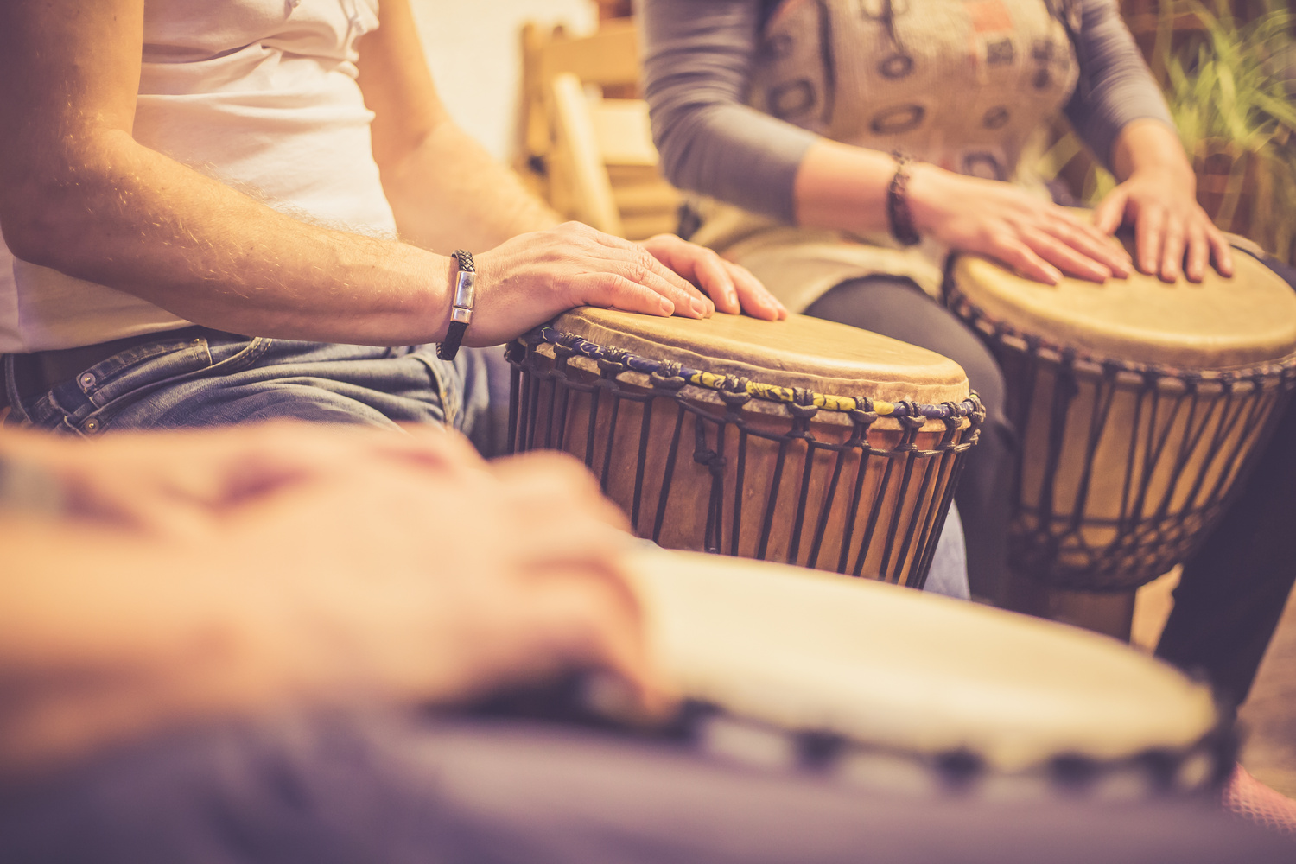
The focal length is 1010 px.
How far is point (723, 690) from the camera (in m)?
0.324
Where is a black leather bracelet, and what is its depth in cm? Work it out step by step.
Pixel: (459, 306)
Edge pixels: (448, 359), (469, 253)
Apparent size = √((469 - 448)² + (359 - 253)²) = 108 px
Actual size ≈ 6.9 cm
Depth = focal length · actual size / apparent size = 1010 · 6.9 / 108 = 64.5 cm
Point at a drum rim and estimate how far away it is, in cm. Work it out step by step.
Pixel: (759, 386)
Edge pixels: (517, 339), (980, 422)
Apparent size = √((980 - 517)² + (422 - 339)²) = 470 px
Actual size ≈ 28.4 cm
Depth = focal length · actual size / apparent size = 1010 · 28.4 / 470 = 61.0 cm
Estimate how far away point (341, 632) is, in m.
0.298
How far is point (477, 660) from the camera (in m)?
0.307
